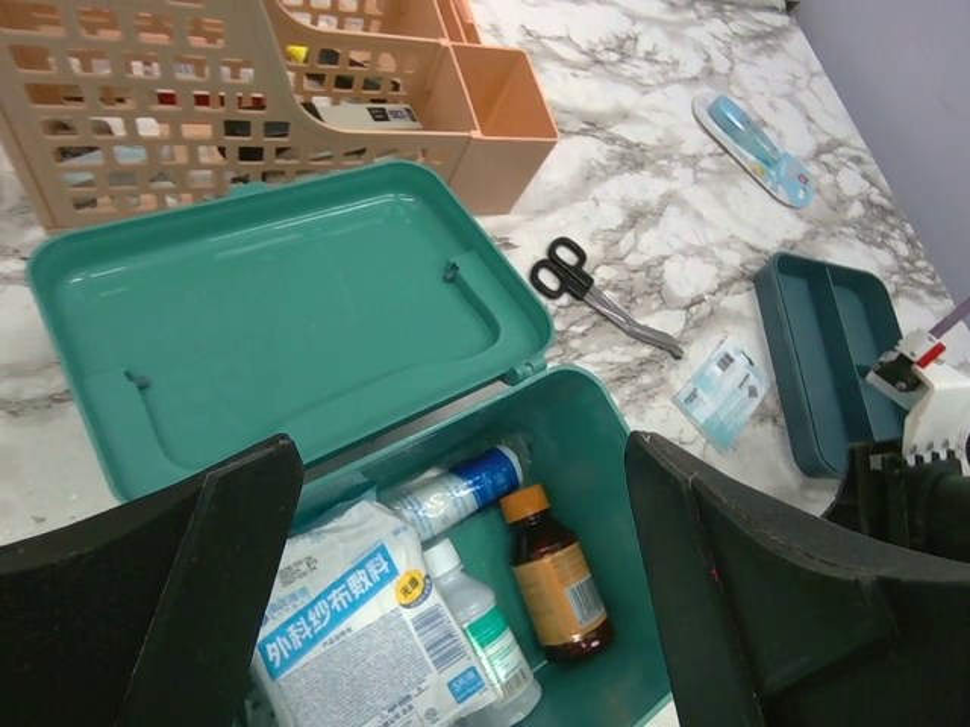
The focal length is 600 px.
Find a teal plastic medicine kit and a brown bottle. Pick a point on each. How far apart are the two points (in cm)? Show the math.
Teal plastic medicine kit: at (325, 309), depth ≈ 31.3 cm
Brown bottle: at (556, 586), depth ≈ 34.0 cm
Offset across the image ≈ 20.0 cm
Depth offset = 34.0 - 31.3 = 2.7 cm
Total distance = √(offset across the image² + depth offset²) = √(20.0² + 2.7²) = 20.2 cm
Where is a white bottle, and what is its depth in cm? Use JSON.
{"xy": [470, 599], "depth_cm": 31.9}
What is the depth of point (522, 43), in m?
0.574
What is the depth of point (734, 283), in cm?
55.8
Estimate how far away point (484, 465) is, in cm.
36.4
